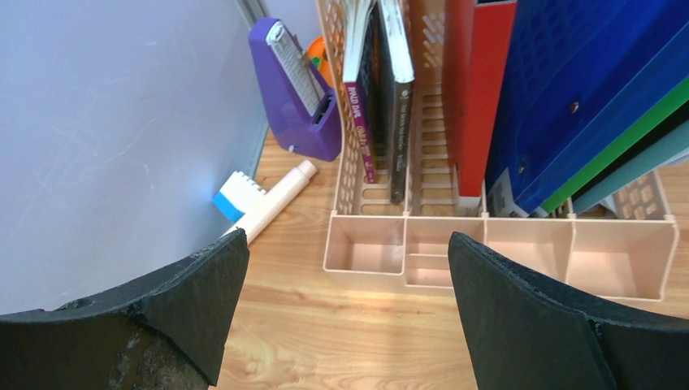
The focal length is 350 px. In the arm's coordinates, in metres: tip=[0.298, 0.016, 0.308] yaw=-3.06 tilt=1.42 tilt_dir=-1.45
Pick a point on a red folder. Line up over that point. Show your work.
Red folder: at (479, 19)
Spot straight below the gripper: (406, 341)
Gap right in the image ≈ 0.073 m
Gap up in the image ≈ 0.112 m
Image right, in the arm's axes = (cos(yaw), sin(yaw)) = (cos(-3.06), sin(-3.06)) = (-0.997, -0.082)
Image up, in the arm's axes = (-sin(yaw), cos(yaw)) = (0.082, -0.997)
Move = gap right × image right + gap up × image up = 0.073 × (-0.997, -0.082) + 0.112 × (0.082, -0.997) = (-0.064, -0.118) m
Target = tip + move = (0.298, 0.016) + (-0.064, -0.118) = (0.234, -0.102) m
Length of the move = √((-0.064)² + (-0.118)²) = 0.134 m
Already lined up (within 0.02 m)? 0.134 ≥ 0.02, so no
